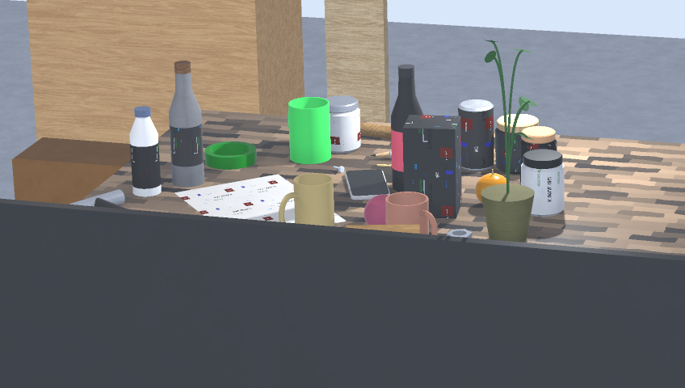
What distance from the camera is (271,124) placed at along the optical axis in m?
4.803

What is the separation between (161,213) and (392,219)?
0.425 m

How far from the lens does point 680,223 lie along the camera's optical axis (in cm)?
419.9

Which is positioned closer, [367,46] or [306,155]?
[306,155]

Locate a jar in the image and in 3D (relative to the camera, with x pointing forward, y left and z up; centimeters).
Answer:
(544,180), at (422.2, -35.5, 2.3)

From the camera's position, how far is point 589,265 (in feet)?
12.041

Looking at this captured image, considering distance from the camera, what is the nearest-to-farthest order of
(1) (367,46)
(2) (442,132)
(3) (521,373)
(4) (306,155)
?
(3) (521,373), (2) (442,132), (4) (306,155), (1) (367,46)

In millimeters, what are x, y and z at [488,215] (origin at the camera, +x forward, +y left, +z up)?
(4119, -250, -37)

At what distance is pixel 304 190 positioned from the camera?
410.1 centimetres

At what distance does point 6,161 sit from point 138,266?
378.6 cm

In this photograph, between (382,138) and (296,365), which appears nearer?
(296,365)

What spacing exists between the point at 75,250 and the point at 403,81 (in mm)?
740

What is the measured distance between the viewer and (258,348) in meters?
3.896

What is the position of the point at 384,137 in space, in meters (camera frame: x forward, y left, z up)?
(4.690, -0.081, 0.110)

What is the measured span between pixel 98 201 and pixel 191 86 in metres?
0.282

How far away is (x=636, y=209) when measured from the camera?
14.017ft

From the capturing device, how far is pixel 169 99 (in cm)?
743.8

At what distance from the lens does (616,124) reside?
7801mm
